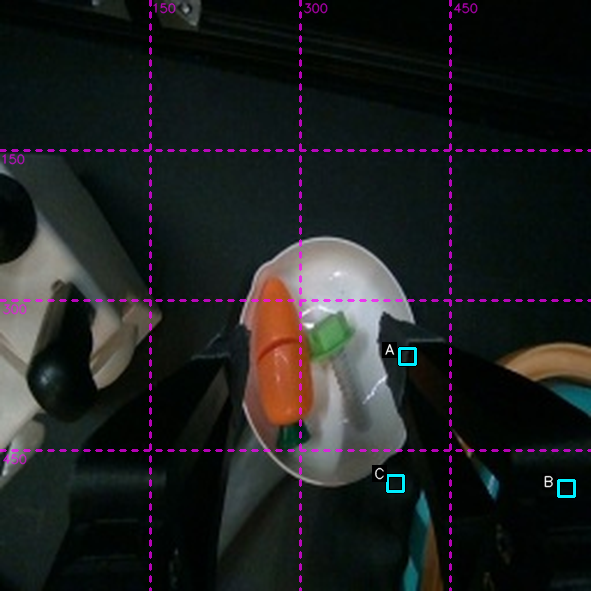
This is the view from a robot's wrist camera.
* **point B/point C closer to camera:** point B
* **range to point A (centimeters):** 11.8
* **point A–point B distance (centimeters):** 5.2
